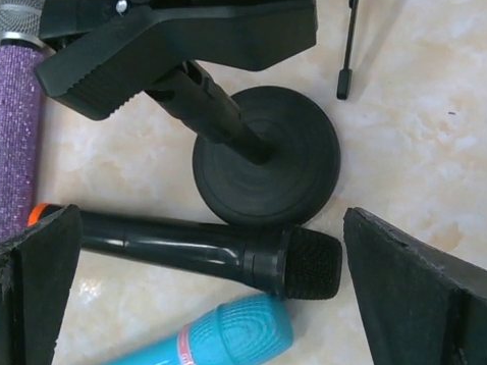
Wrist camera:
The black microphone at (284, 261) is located 13cm from the end effector's fingertips.
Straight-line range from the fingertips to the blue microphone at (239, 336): 15cm.
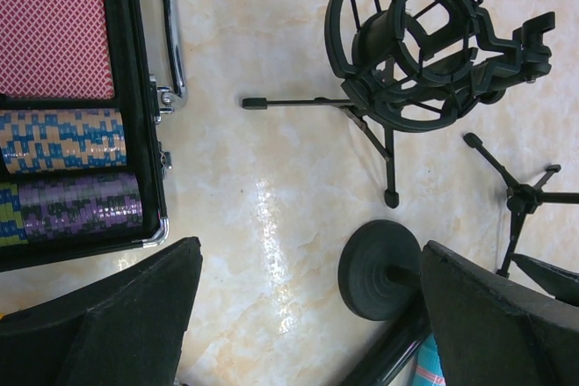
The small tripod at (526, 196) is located 45cm from the end effector's fingertips.
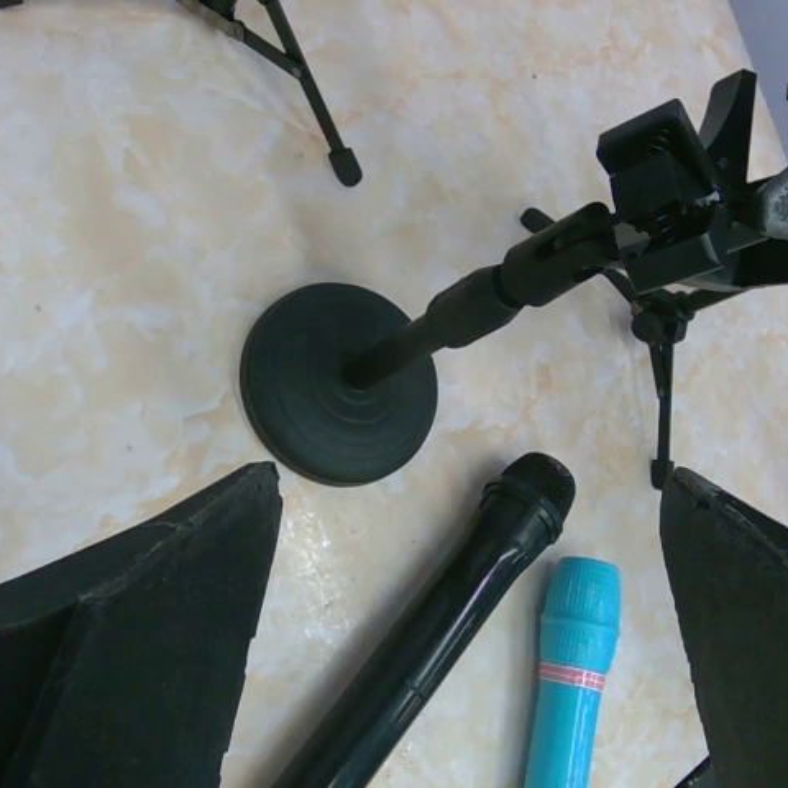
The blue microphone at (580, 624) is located 27cm from the end effector's fingertips.
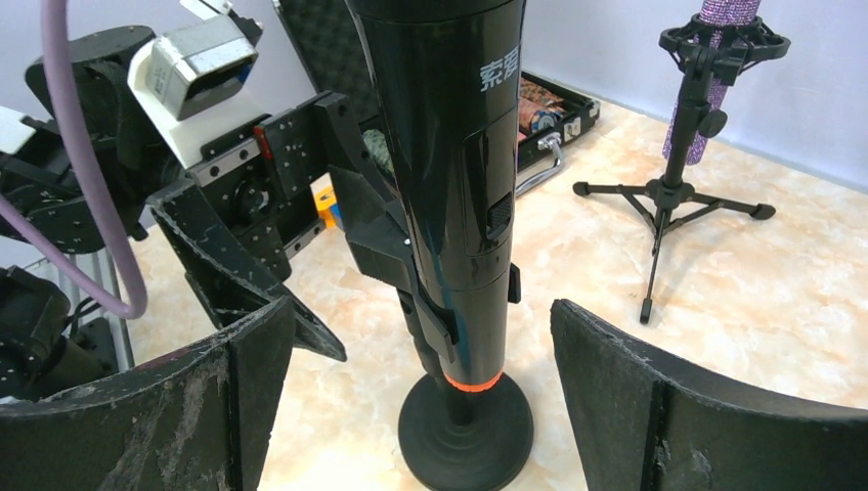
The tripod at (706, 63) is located 31cm from the end effector's fingertips.
